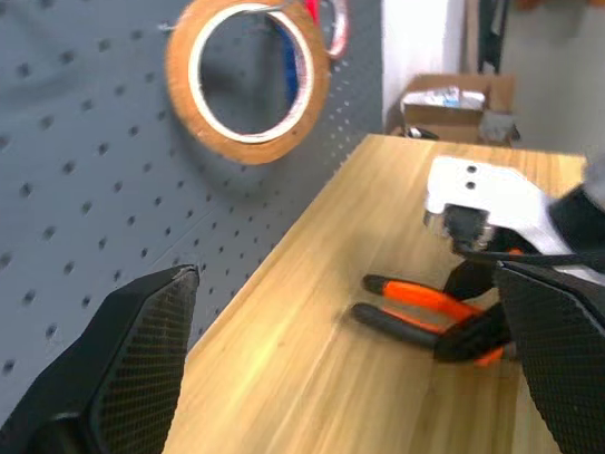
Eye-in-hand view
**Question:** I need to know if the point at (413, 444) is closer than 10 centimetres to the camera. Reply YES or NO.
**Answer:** NO

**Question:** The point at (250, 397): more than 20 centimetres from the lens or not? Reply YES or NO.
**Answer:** YES

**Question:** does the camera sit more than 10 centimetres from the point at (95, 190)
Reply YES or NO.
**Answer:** YES

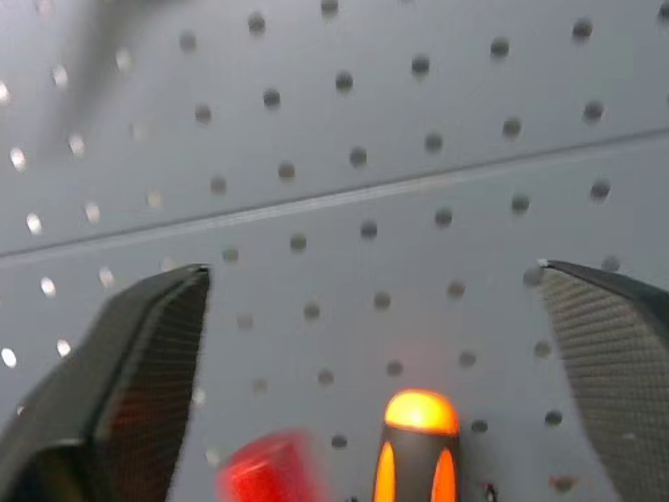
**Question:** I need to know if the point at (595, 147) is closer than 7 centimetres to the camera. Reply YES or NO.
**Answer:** NO

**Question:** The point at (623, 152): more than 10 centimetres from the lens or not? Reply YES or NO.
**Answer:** YES

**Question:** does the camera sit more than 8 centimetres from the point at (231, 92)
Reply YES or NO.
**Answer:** YES

